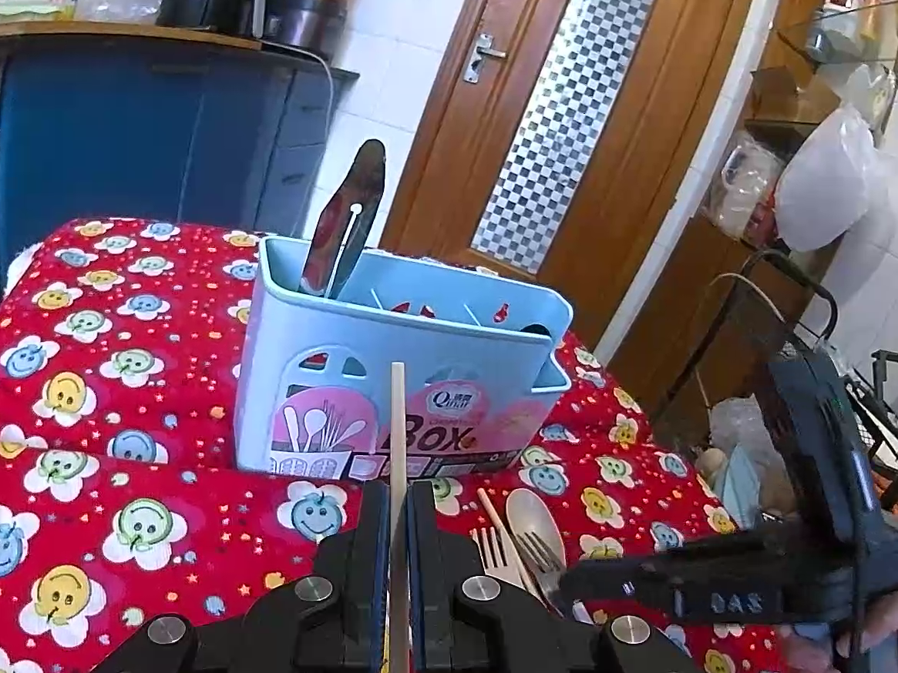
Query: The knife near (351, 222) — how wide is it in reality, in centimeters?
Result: 1.9 centimeters
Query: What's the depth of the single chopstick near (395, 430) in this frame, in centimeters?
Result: 13.6 centimeters
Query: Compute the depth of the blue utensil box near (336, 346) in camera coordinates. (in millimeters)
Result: 206 millimeters
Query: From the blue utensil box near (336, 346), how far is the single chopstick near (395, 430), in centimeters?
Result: 8.0 centimeters
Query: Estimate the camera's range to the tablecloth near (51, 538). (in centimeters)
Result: 16.2 centimeters
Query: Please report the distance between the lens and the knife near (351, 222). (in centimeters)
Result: 16.5 centimeters
